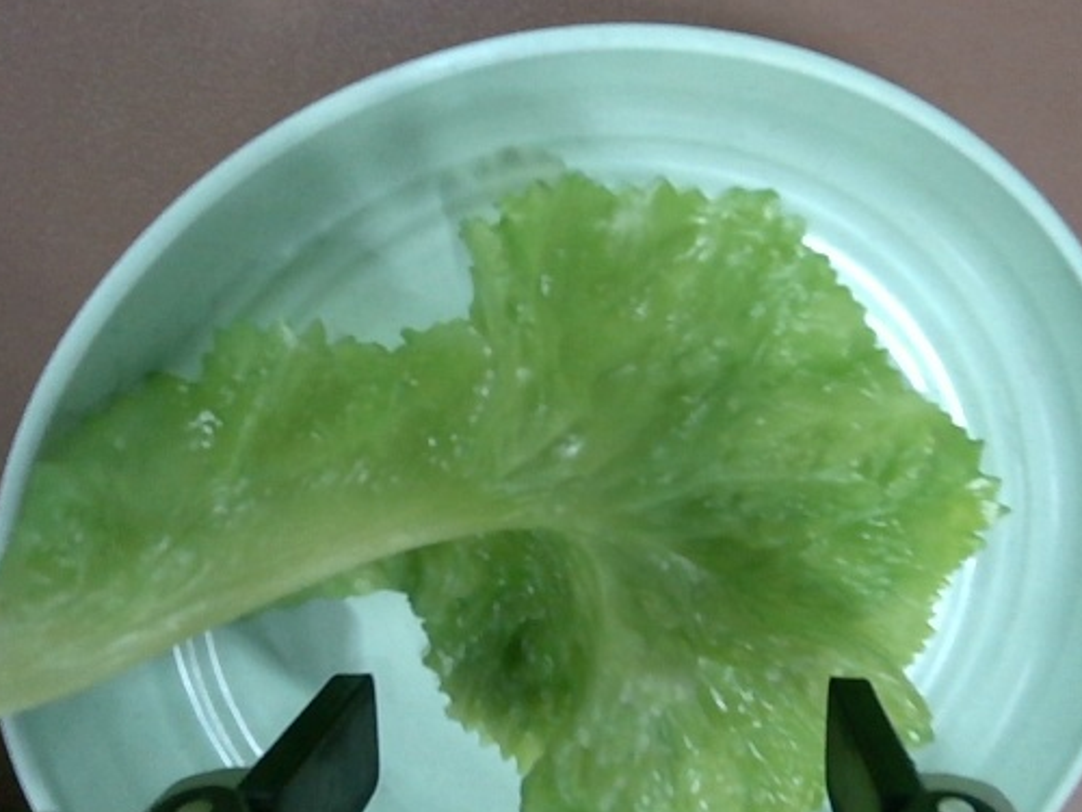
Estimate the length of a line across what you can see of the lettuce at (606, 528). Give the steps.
True size ≈ 14.8 cm
Edge pixels: (132, 390), (929, 623)
Size in pixels = √((929 − 132)² + (623 − 390)²) = 830 px
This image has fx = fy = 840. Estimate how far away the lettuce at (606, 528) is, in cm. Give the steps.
Distance = focal length × true size / size in pixels = 840 × 14.8 / 830 = 15.0 cm
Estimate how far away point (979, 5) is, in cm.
15.2
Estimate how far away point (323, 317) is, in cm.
13.2
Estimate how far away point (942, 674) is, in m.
0.181
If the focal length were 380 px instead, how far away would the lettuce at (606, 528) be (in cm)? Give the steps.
Distance = focal length × true size / size in pixels = 380 × 14.8 / 830 = 6.8 cm
